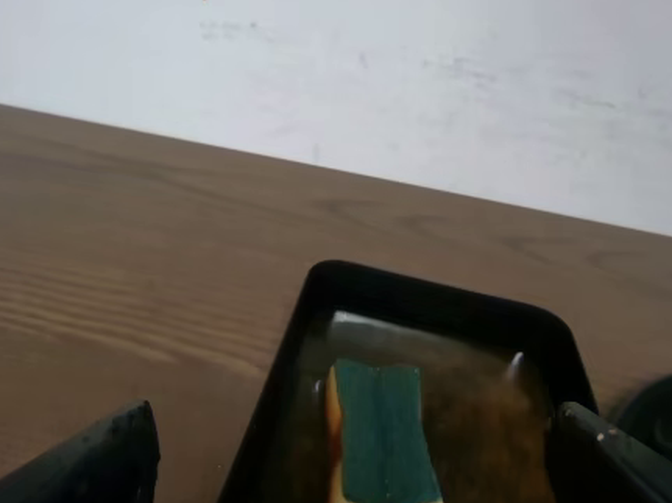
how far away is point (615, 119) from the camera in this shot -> 53.9 cm
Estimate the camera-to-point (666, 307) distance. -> 46.7 cm
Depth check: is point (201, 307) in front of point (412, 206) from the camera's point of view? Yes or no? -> yes
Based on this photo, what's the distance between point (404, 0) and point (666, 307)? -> 39.0 cm
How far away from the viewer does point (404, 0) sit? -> 49.6 cm
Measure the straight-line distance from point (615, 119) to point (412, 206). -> 24.1 cm
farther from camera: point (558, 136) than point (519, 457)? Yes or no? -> yes
